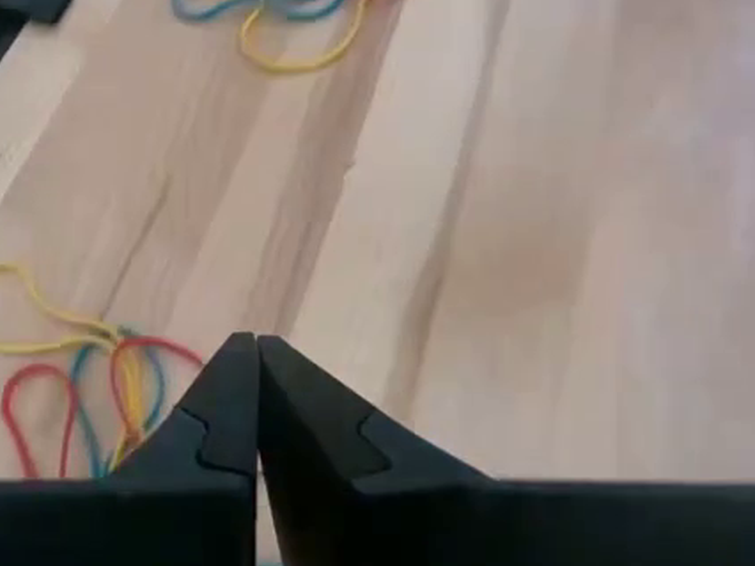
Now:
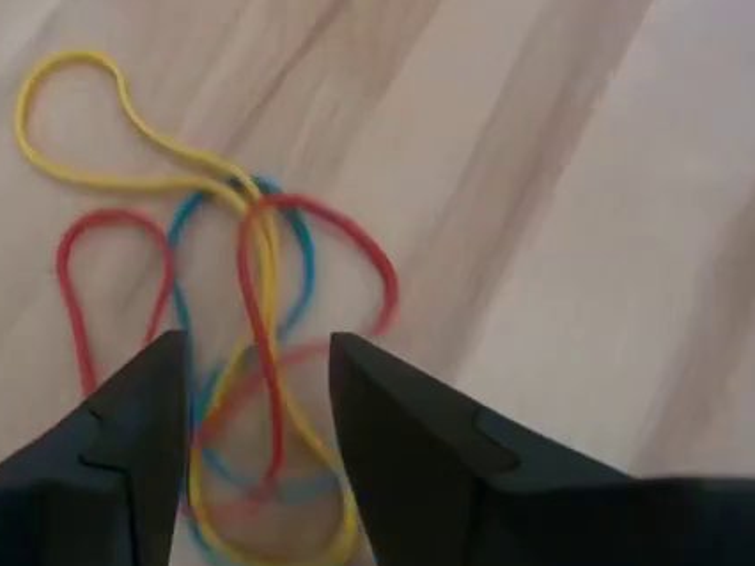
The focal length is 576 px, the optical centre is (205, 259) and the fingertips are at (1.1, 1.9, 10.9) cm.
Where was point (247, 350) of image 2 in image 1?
[126, 442]
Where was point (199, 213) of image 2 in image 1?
[88, 358]
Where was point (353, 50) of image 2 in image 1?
[173, 231]
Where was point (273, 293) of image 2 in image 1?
[138, 402]
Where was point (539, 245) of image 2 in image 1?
[298, 339]
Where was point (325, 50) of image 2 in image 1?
[155, 234]
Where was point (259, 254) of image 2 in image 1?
[124, 377]
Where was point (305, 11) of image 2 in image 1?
[141, 210]
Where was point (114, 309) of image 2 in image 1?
[42, 431]
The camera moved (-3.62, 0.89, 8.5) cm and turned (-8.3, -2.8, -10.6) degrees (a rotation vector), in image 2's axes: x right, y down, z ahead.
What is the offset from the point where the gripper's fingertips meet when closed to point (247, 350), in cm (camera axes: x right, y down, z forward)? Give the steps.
Same point in image 1: (126, 442)
Lens distortion: small
With the camera's turn undone = (126, 442) rotated by (8.3, 2.8, 10.6) degrees = (133, 339)
Disparity in x = 133 - 247 = -114 px
Pixels from centre = 133 - 205 = -72 px
Depth = (focal length * move right - pixels from centre * move ahead) / disparity = (576 * (-3.62) - (-72) * 8.5) / (-114) = (-2085.12 - (-612)) / (-114) = -1473.12 / (-114) = 12.9 cm
Right of the camera = (x - centre x) * depth / focal length = (247 - 205) * 12.9 / 576 = 0.9 cm
Down from the camera = (y - centre y) * depth / focal length = (350 - 259) * 12.9 / 576 = 2.0 cm
From the fingertips = (right, down, depth) - fingertips = (0.9, 2.0, 12.9) - (1.1, 1.9, 10.9) = (-0.2, 0.1, 2.0) cm
Between the fingers? no
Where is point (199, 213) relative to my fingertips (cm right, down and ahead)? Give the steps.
Same point in image 1: (88, 358)
Lens distortion: small
With the camera's turn undone = (88, 358) rotated by (8.3, 2.8, 10.6) degrees = (110, 253)
Disparity in x = 110 - 199 = -89 px
Pixels from centre = 110 - 205 = -95 px
Depth = (focal length * move right - pixels from centre * move ahead) / disparity = (576 * (-3.62) - (-95) * 8.5) / (-89) = (-2085.12 - (-807.5)) / (-89) = -1277.62 / (-89) = 14.4 cm
Right of the camera = (x - centre x) * depth / focal length = (199 - 205) * 14.4 / 576 = -0.2 cm
Down from the camera = (y - centre y) * depth / focal length = (213 - 259) * 14.4 / 576 = -1.1 cm
From the fingertips = (right, down, depth) - fingertips = (-0.2, -1.1, 14.4) - (1.1, 1.9, 10.9) = (-1.3, -3.0, 3.5) cm
Between the fingers? no
